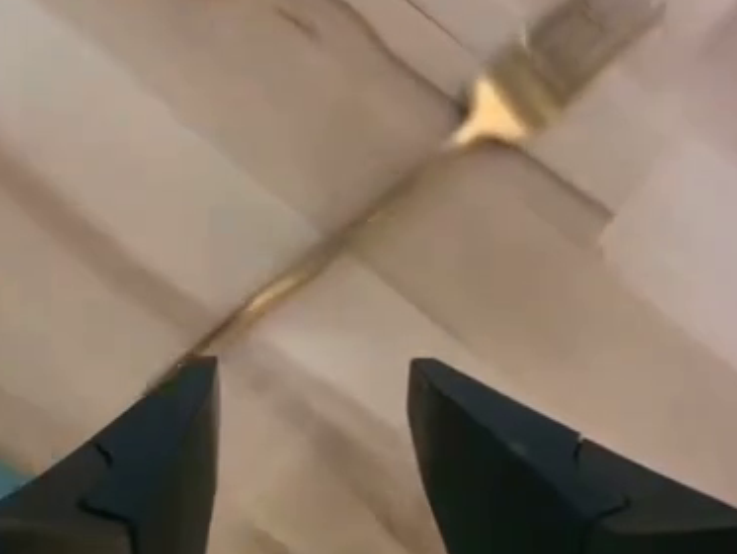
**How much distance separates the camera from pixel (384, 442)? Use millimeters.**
203 millimeters

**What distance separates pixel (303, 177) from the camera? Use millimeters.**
194 millimeters

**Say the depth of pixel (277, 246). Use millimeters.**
197 millimeters

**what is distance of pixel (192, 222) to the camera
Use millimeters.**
196 millimeters

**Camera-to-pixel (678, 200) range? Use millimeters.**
193 millimeters

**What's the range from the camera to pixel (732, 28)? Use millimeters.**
188 millimeters

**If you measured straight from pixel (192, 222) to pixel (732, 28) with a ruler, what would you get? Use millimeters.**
160 millimeters

